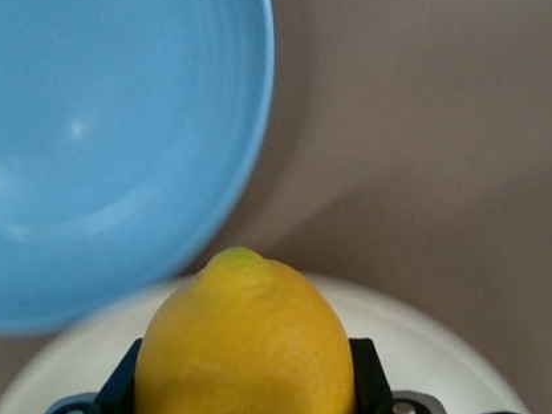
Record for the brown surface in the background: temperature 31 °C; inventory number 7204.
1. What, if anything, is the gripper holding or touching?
A yellow lemon
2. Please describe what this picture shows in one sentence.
The picture shows a yellow lemon between the jaws of a gripper, with a cream-coloured round dish behind it and a blue round dish at the upper left.
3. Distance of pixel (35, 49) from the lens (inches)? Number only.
7.3
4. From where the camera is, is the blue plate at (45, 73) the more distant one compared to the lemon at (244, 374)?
yes
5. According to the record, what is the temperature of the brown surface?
The recorded temperature of the brown surface is 31 °C.
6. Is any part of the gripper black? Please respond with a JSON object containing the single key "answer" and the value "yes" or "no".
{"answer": "yes"}
